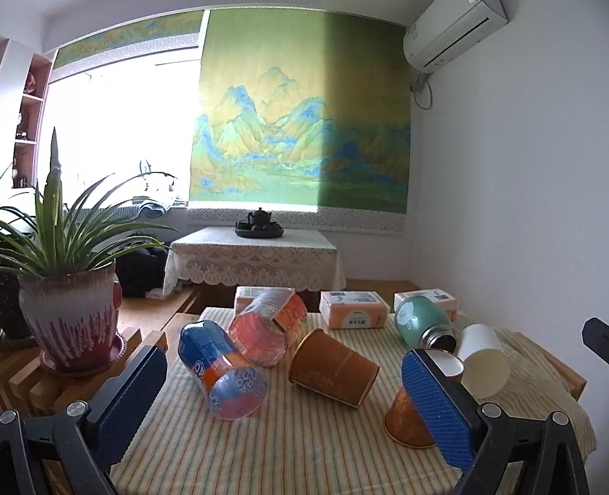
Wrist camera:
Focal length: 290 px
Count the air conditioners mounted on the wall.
One

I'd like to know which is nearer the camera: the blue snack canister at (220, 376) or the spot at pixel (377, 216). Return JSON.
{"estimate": "blue snack canister at (220, 376)"}

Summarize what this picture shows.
Robot gripper fingers frame a group of cups, containers and small boxes in a bright room with a plant and a landscape-patterned window blind.

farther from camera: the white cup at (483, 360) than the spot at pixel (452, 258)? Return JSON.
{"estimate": false}

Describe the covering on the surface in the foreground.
A striped tablecloth

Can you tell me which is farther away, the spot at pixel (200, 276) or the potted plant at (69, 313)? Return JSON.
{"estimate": "spot at pixel (200, 276)"}

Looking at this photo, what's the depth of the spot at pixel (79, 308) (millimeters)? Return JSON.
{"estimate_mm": 256}

